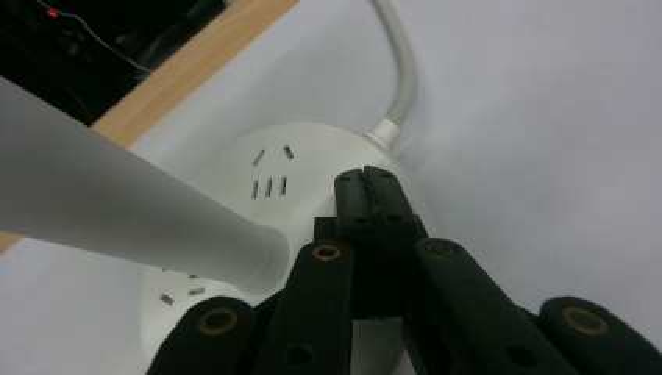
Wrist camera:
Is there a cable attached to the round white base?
Yes, there is.
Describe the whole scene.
A dark gripper reaches over a round white base with power socket slots and a white post rising from it. The base sits on a pale surface, and a thick light-coloured cord leads away from it. A strip of light wood and a dark area with a small red light show in the upper left.
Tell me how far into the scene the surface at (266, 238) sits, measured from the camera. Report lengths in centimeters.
11.1 cm.
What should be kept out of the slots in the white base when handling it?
Metal objects, fingers and liquids.
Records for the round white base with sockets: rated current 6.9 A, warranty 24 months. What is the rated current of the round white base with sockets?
Its rated current is 6.9 A.
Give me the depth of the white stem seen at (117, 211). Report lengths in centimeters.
6.7 cm.
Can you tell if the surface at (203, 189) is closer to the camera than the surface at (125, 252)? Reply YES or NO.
NO.
